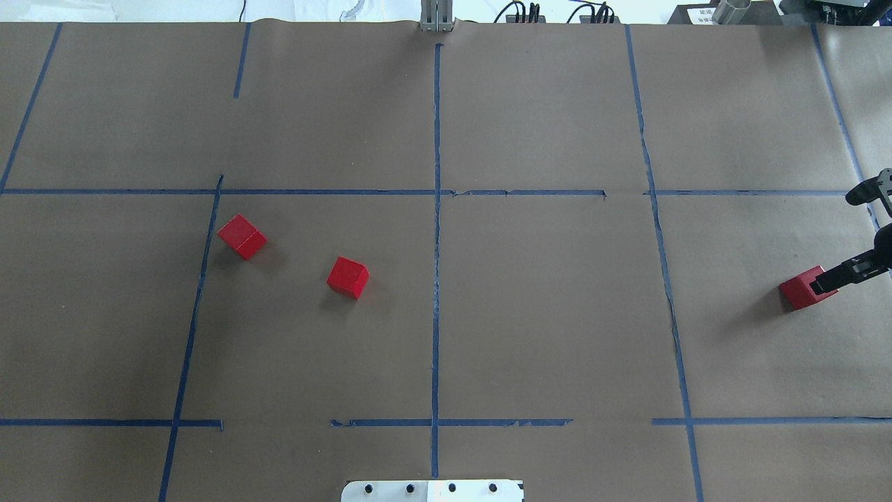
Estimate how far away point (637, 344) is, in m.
0.801
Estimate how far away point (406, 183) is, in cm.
90.0
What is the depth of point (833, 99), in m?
0.981
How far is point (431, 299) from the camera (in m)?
0.824
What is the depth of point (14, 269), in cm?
83.0
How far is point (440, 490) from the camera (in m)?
0.709
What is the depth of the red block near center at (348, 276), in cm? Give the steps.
Actual span: about 6.2 cm
Endpoints: (331, 268), (365, 285)
Span in the image = sqrt((365 - 331)^2 + (285 - 268)^2) = 38 px
Focal length: about 490 px
Distance = focal length * actual span / span in the image = 490 * 6.2 / 38 = 79.9 cm
